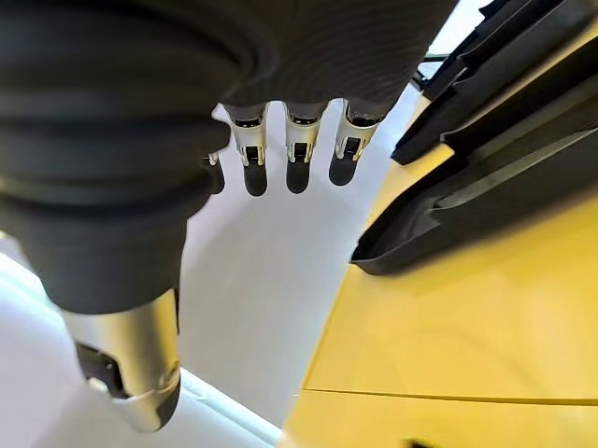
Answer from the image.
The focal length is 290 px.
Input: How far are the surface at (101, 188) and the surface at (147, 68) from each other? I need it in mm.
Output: 22 mm
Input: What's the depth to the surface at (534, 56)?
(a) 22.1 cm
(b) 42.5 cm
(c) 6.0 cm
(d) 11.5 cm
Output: (b)
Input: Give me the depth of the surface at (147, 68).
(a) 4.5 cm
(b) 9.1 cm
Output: (a)
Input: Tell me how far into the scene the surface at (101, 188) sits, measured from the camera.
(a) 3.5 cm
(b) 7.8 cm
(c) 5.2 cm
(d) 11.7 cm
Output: (c)
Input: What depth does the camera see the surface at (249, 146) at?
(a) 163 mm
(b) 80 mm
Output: (a)
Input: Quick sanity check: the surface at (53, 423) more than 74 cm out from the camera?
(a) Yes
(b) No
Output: (b)
